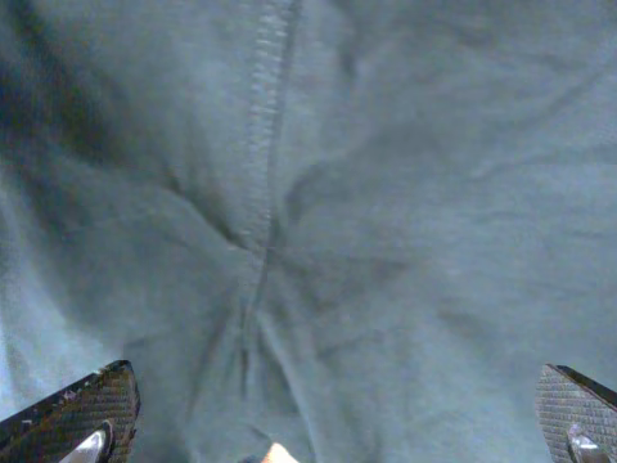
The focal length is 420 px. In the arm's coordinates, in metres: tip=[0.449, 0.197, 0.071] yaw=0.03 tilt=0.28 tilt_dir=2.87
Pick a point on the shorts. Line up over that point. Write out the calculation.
Shorts: at (265, 153)
Spot straight below the gripper: (399, 252)
Gap right in the picture ≈ -0.057 m
Gap up in the picture ≈ 0.037 m
Picture right, in the arm's axes = (cos(yaw), sin(yaw)) = (cos(0.03), sin(0.03)) = (1.000, 0.030)
Picture up, in the arm's axes = (-sin(yaw), cos(yaw)) = (-0.030, 1.000)
Move = gap right * picture right + gap up * picture up = -0.057 * (1.000, 0.030) + 0.037 * (-0.030, 1.000) = (-0.058, 0.035) m
Goal = tip + move = (0.449, 0.197) + (-0.058, 0.035) = (0.391, 0.232) m
Distance to move = sqrt((-0.058)^2 + 0.035^2) = 0.068 m
Lined up to begin with (within 0.02 m)? 0.068 >= 0.02, so no
